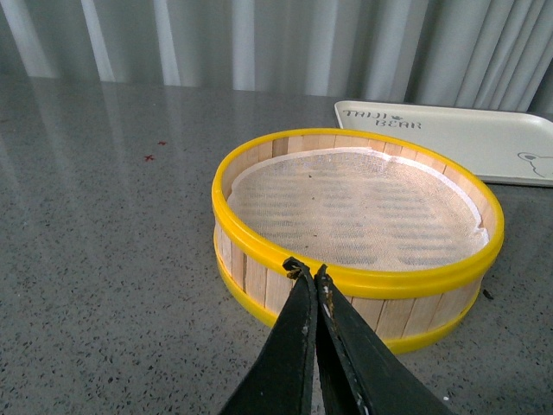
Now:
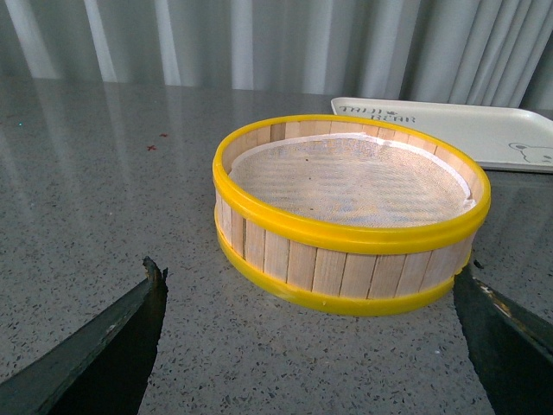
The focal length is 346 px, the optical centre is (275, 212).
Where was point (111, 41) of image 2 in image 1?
[108, 40]
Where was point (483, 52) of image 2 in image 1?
[492, 54]
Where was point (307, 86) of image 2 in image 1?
[309, 86]
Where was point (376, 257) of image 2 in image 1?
[383, 301]
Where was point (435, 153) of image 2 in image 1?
[443, 172]
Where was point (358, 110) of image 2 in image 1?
[362, 114]
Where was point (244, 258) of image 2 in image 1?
[244, 291]
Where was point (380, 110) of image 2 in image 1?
[385, 114]
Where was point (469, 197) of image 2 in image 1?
[480, 225]
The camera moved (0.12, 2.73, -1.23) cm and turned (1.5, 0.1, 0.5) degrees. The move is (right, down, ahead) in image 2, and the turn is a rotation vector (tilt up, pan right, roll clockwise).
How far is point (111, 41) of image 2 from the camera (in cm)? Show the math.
Match in image 1: (108, 40)
Lens distortion: small
With the camera's turn undone = (108, 40) rotated by (-1.5, -0.1, -0.5) degrees = (108, 52)
Parallax in y = 52 - 41 = 11 px
Pixels from centre = 52 - 212 = -160 px
Depth = (focal length * move down - pixels from centre * move ahead) / parallax = (346 * 2.73 - (-160) * (-1.23)) / 11 = (944.58 - 196.8) / 11 = 747.78 / 11 = 68.0 cm
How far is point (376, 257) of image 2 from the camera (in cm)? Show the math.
Match in image 1: (383, 301)
Lens distortion: small
With the camera's turn undone = (383, 301) rotated by (-1.5, -0.1, -0.5) degrees = (384, 310)
Parallax in y = 310 - 257 = 53 px
Pixels from centre = 310 - 212 = 98 px
Depth = (focal length * move down - pixels from centre * move ahead) / parallax = (346 * 2.73 - 98 * (-1.23)) / 53 = (944.58 - (-120.54)) / 53 = 1065.12 / 53 = 20.1 cm
